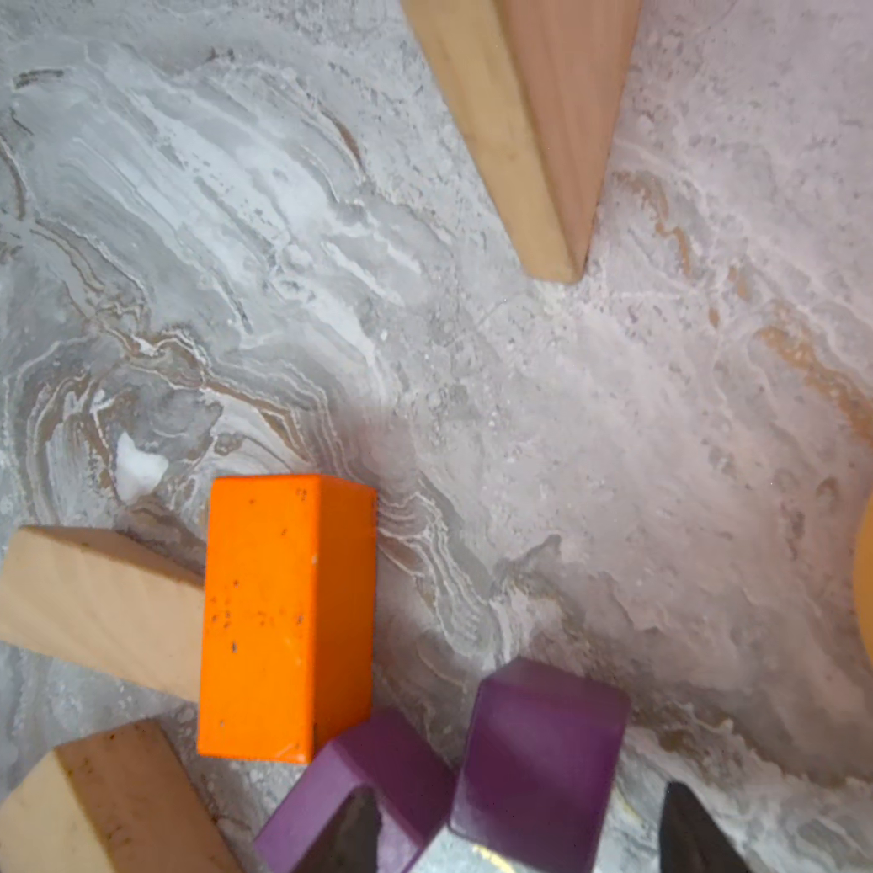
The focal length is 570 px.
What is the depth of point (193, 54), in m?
0.188
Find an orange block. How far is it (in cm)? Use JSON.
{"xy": [287, 625], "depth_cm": 12.5}
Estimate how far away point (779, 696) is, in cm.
12.7
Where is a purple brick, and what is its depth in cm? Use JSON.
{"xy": [383, 755], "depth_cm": 12.7}
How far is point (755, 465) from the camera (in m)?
0.133
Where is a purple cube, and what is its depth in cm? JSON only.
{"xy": [550, 721], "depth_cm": 11.2}
